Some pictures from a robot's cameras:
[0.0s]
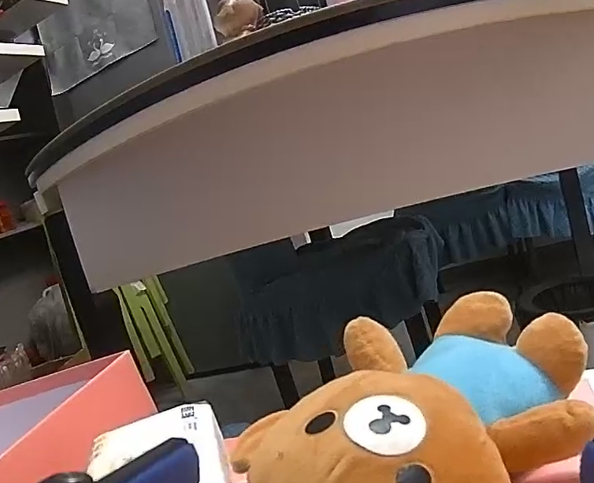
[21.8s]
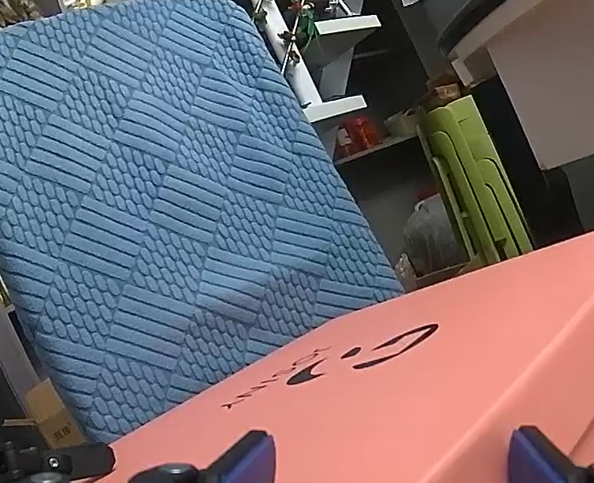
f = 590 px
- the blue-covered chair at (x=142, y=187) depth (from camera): 50.8 centimeters
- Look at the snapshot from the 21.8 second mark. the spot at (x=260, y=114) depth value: 59.8 centimeters
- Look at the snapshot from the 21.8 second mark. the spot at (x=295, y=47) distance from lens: 136.5 centimeters
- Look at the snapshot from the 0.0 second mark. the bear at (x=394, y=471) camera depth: 21.3 centimeters
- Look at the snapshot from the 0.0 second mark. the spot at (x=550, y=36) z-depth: 49.5 centimeters
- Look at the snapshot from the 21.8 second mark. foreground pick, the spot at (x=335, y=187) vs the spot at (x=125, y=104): the spot at (x=125, y=104)
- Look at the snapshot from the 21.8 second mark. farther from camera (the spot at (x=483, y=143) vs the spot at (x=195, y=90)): the spot at (x=483, y=143)
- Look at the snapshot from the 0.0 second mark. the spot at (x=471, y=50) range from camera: 51.5 centimeters
